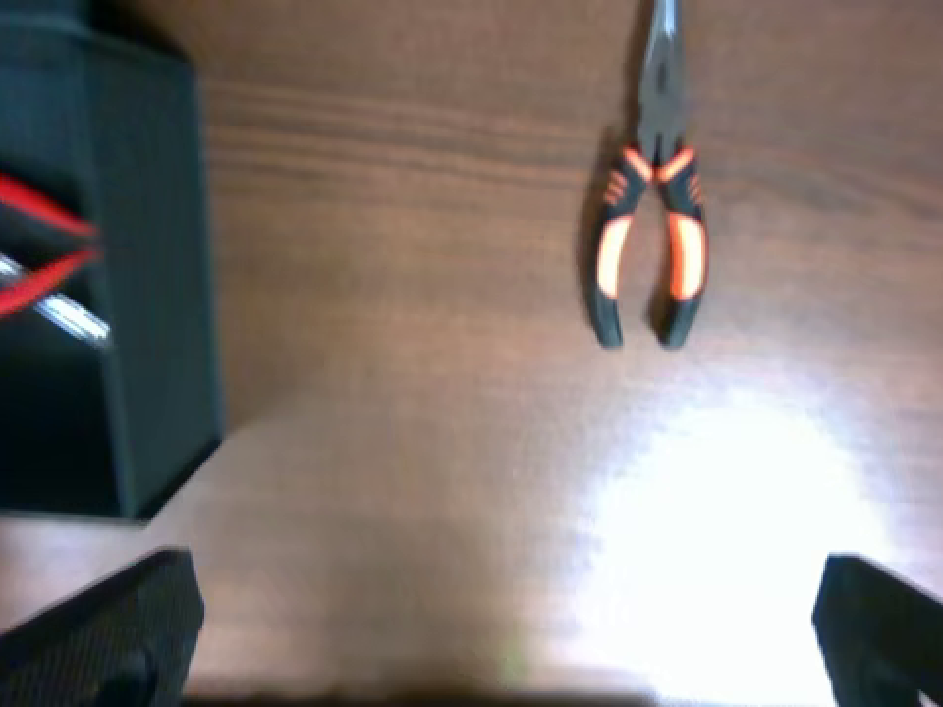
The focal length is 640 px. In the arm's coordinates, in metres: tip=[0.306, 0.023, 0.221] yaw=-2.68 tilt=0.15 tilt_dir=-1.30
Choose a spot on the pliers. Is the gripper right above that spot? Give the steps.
Pliers: at (26, 291)
Where the gripper would land: (496, 292)
Offset right in the image ≈ -0.215 m
Offset up in the image ≈ 0.003 m
Image right, in the arm's axes = (cos(yaw), sin(yaw)) = (cos(-2.68), sin(-2.68)) = (-0.895, -0.445)
Image up, in the arm's axes = (-sin(yaw), cos(yaw)) = (0.445, -0.895)
Move = offset right × image right + offset up × image up = -0.215 × (-0.895, -0.445) + 0.003 × (0.445, -0.895) = (0.194, 0.093) m
Goal = tip + move = (0.306, 0.023) + (0.194, 0.093) = (0.500, 0.116) m
Distance to move = √(0.194² + 0.093²) = 0.215 m
Lined up (within 0.02 m)? 0.215 ≥ 0.02, so no
